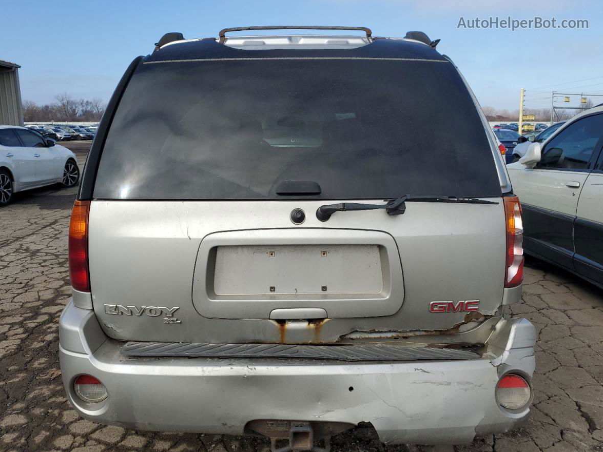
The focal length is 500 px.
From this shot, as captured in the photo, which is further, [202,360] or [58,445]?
[58,445]

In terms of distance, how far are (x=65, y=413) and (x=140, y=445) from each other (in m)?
0.56

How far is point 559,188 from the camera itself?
4.58 m

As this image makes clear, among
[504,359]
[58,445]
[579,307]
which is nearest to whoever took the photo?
[504,359]

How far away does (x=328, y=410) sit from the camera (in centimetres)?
182

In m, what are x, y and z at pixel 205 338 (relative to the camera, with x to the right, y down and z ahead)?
(-0.38, 0.45, 1.98)

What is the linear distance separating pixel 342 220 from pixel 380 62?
0.78m

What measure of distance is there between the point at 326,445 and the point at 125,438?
111cm

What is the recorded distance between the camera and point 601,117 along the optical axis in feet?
14.4

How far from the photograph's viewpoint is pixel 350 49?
2275 millimetres

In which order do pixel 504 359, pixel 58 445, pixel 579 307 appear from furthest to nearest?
pixel 579 307 > pixel 58 445 > pixel 504 359

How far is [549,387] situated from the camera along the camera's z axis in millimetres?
3026

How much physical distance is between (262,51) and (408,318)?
51.8 inches

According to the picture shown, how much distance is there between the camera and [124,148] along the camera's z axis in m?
2.01

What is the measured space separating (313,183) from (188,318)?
0.72 metres

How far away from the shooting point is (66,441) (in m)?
2.50

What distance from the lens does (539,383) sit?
306 cm

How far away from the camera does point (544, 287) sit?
15.9 ft

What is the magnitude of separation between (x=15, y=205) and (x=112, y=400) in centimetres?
959

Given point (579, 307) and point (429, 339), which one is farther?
point (579, 307)

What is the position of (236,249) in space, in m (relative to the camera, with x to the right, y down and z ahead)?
(-0.25, 0.09, 1.93)

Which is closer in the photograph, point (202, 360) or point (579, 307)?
point (202, 360)

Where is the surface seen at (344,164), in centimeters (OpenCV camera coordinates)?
(17, -24, 198)
